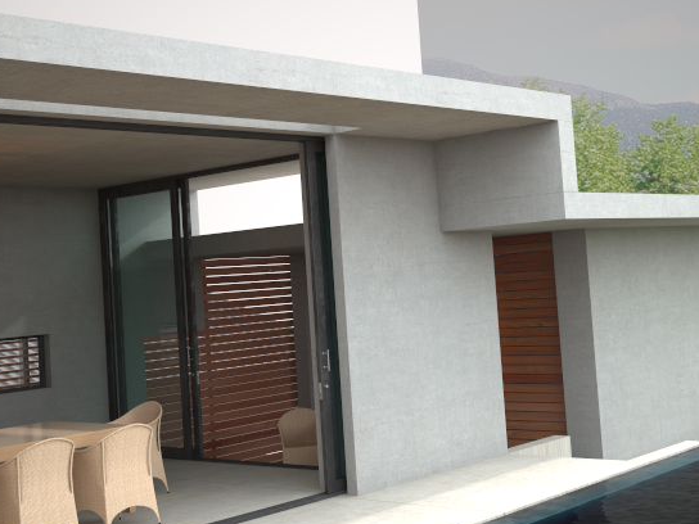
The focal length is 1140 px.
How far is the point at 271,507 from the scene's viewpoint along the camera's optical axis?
9.94 meters

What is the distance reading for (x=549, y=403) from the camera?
555 inches

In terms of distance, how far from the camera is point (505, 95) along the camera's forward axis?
9.77m

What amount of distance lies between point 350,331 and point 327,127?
1.86 m

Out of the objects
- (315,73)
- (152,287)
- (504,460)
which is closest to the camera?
(315,73)

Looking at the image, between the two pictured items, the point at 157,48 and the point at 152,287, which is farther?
the point at 152,287

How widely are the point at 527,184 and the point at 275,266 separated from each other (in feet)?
22.6

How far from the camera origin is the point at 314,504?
33.2 ft

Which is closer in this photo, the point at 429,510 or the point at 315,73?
the point at 315,73

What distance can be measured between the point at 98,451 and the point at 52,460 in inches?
18.4

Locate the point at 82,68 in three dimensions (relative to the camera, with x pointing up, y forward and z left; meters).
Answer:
(1.14, 6.75, 1.56)

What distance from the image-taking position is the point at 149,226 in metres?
13.6

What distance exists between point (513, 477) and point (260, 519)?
2.45m

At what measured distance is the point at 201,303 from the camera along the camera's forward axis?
1529 centimetres

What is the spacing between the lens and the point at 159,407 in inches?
440

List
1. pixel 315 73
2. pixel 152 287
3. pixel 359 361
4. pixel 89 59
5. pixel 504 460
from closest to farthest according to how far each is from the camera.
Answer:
pixel 89 59 < pixel 315 73 < pixel 359 361 < pixel 504 460 < pixel 152 287

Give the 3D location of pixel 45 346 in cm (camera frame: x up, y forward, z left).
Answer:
(-98, 1371, 355)

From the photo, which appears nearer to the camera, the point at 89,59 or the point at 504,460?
the point at 89,59

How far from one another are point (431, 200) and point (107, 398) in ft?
17.2

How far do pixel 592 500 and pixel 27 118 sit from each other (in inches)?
210

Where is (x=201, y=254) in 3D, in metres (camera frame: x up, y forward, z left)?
(0.09, 13.96, 1.79)

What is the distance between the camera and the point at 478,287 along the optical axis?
38.6 feet

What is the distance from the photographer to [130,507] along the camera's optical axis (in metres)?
10.3
